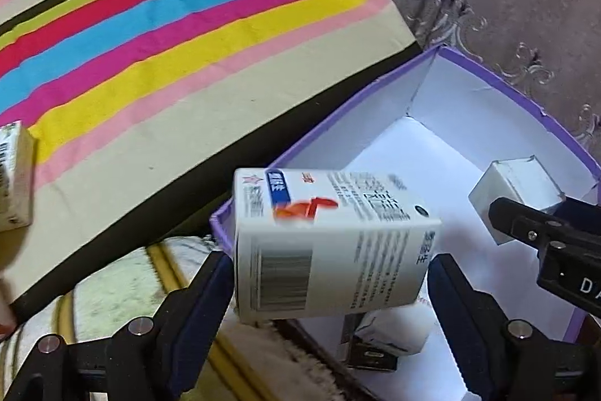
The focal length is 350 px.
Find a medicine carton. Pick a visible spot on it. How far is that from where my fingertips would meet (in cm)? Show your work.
Where the fingertips would meet: at (329, 256), depth ≈ 13.1 cm
Medicine carton: at (330, 238), depth ≈ 9.8 cm
Forward = object depth - fingertip depth = 9.8 - 13.1 = -3.3 cm
Right of the fingertips ≈ 0.1 cm
Down from the fingertips ≈ -1.4 cm
Distance = √(forward² + right² + down²) = √((-3.3)² + 0.1² + (-1.4)²) = 3.6 cm
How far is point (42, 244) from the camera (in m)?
0.16
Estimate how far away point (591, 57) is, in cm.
66.6
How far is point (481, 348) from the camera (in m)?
0.07
